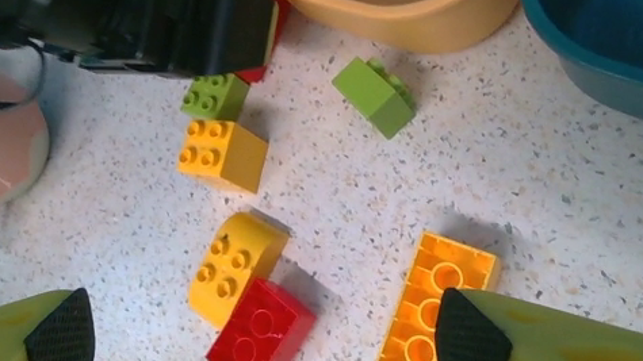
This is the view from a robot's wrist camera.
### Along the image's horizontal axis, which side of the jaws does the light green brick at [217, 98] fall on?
Left

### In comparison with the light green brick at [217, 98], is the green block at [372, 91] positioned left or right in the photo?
Right

